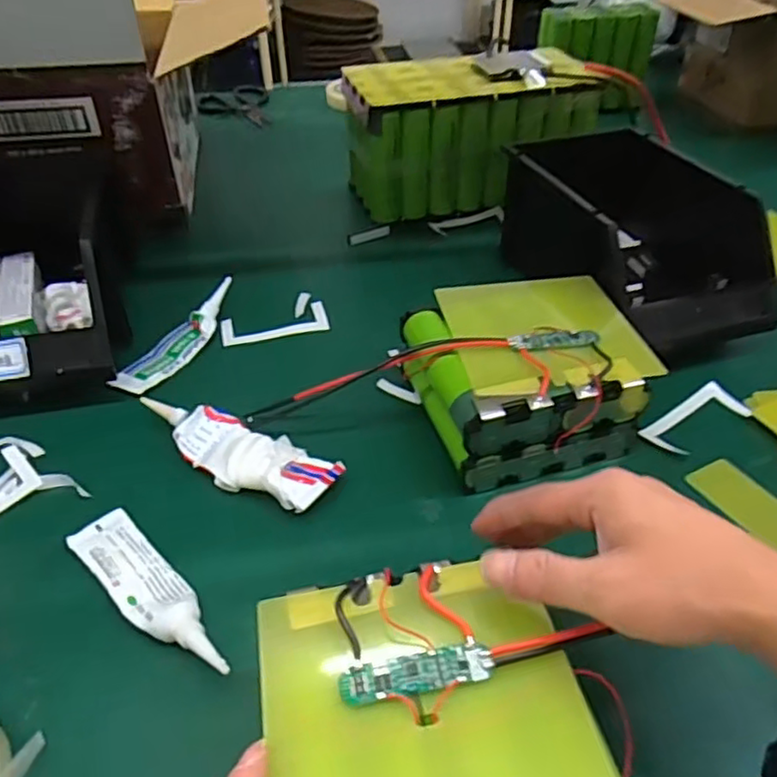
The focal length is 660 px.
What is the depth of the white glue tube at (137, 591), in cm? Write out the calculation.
Edges: (91, 522), (224, 675)
Real size: about 12.4 cm
Size in pixels = sqrt((224 - 91)^2 + (675 - 522)^2) = 203 px
Depth = focal length * real size / size in pixels = 660 * 12.4 / 203 = 40.3 cm
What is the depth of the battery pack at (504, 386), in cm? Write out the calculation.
Edges: (402, 367), (667, 369)
Real size: about 20.5 cm
Size in pixels = sqrt((667 - 402)^2 + (369 - 367)^2) = 265 px
Depth = focal length * real size / size in pixels = 660 * 20.5 / 265 = 51.1 cm
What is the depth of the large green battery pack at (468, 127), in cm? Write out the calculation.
Edges: (348, 145), (596, 125)
Real size: about 29.6 cm
Size in pixels = sqrt((596 - 348)^2 + (145 - 125)^2) = 249 px
Depth = focal length * real size / size in pixels = 660 * 29.6 / 249 = 78.5 cm
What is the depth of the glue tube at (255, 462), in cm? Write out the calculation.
Edges: (139, 399), (339, 478)
Real size: about 15.8 cm
Size in pixels = sqrt((339 - 139)^2 + (478 - 399)^2) = 215 px
Depth = focal length * real size / size in pixels = 660 * 15.8 / 215 = 48.5 cm
